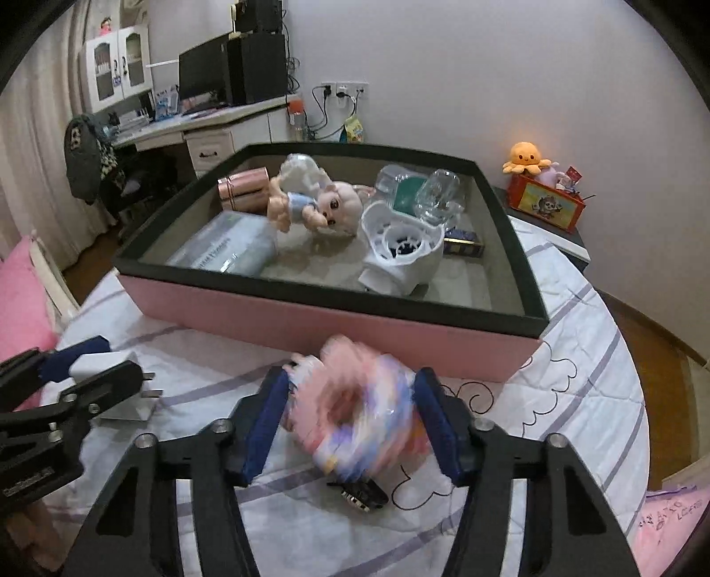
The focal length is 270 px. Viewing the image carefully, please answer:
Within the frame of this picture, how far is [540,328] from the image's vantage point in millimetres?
113

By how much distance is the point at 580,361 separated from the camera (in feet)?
0.502

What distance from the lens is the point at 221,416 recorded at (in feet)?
0.444

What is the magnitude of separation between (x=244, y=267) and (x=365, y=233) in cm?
8.7

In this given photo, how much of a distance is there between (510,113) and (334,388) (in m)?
1.312

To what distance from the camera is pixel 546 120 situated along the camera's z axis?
0.746 meters

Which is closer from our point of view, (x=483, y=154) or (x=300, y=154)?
(x=300, y=154)

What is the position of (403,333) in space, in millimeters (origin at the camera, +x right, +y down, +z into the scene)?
(26, 14, 130)

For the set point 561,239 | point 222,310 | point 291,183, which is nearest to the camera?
point 222,310

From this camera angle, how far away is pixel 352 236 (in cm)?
23.9

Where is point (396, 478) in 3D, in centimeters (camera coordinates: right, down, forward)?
(2.4, 8.8, 11.7)

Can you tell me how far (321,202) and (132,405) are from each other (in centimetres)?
19.1

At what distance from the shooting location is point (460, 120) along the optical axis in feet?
3.096

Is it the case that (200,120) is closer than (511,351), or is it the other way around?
(511,351)

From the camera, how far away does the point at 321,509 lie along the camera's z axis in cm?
10.6

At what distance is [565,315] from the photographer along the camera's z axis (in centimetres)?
18.2

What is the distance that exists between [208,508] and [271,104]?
1376 millimetres

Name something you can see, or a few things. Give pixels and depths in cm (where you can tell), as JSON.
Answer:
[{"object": "doll", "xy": [317, 206], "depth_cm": 20.0}, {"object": "pink block toy", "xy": [355, 421]}, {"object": "box", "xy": [337, 327], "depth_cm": 13.5}]
